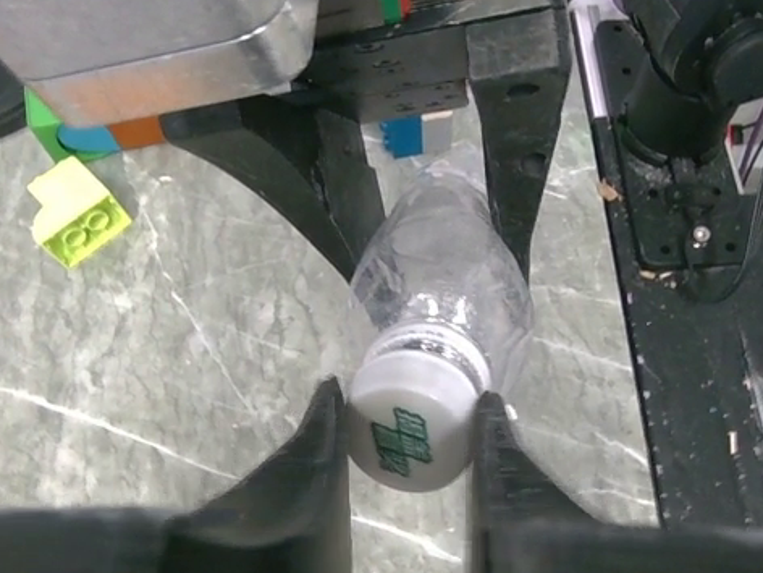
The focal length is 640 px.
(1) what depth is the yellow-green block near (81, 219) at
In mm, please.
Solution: about 368mm
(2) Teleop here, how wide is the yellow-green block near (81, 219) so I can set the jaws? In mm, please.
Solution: about 47mm
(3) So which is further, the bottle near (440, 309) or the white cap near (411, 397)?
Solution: the bottle
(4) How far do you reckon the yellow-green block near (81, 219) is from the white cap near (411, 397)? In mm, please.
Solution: about 326mm
